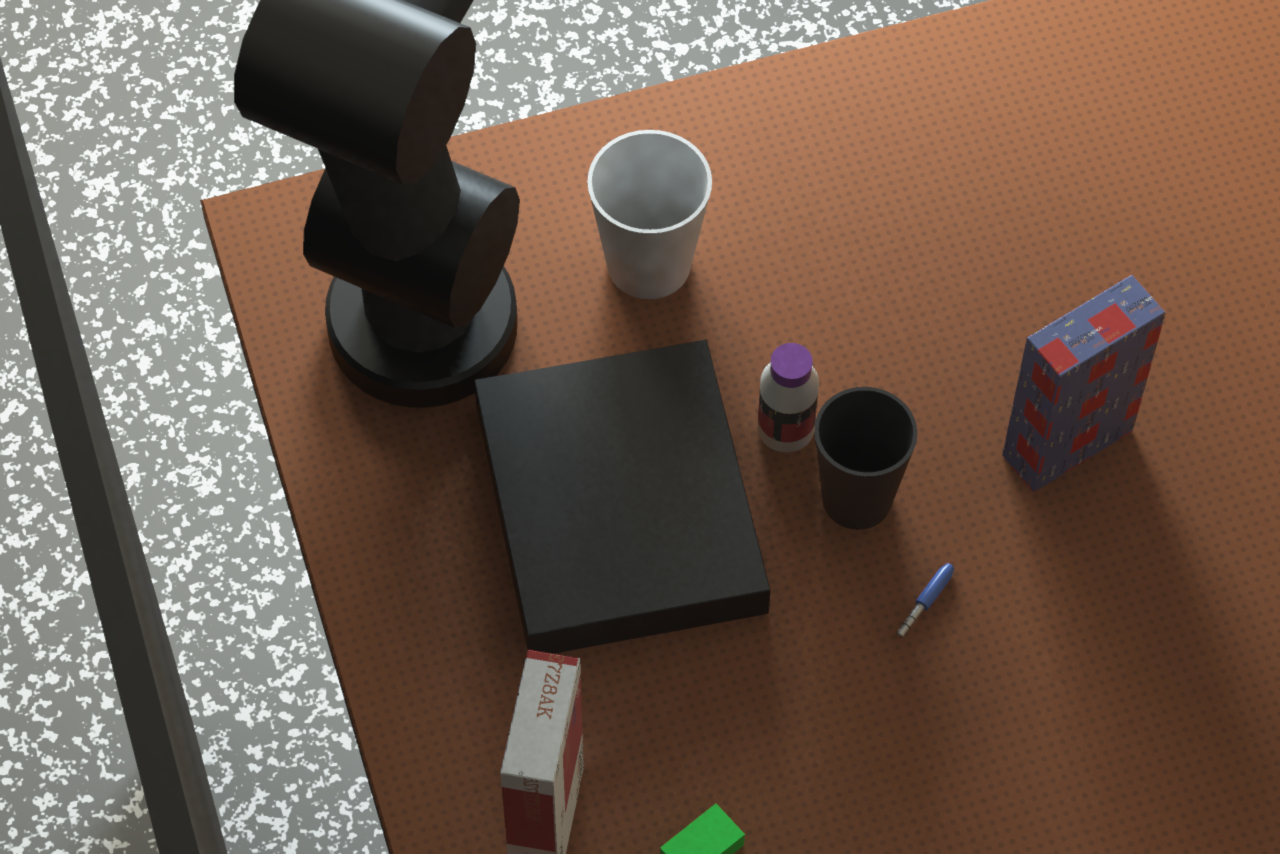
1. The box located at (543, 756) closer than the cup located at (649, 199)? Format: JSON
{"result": true}
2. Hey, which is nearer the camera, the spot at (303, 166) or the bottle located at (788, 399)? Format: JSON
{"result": "bottle located at (788, 399)"}
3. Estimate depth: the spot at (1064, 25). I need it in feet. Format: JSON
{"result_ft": 8.3}
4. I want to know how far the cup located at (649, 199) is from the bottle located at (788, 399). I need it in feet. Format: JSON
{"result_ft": 0.7}
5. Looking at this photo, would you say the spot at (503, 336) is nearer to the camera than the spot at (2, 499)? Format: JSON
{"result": true}
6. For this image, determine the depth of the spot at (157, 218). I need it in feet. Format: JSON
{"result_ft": 11.6}
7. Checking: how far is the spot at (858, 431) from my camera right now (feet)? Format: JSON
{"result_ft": 7.5}
